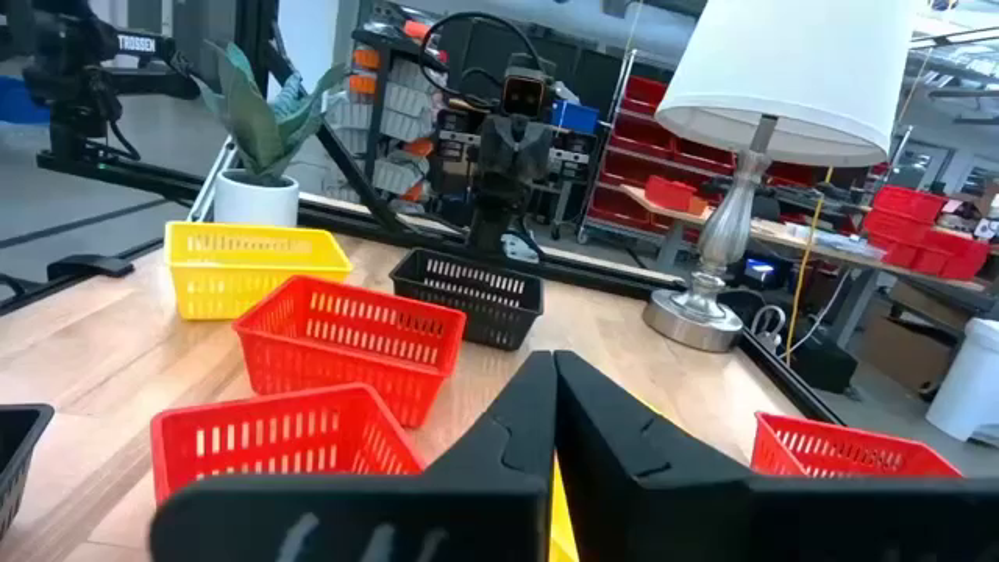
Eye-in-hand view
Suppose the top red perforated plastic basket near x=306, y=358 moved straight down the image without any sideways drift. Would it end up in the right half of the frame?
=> No.
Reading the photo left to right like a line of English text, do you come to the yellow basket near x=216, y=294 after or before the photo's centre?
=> Before.
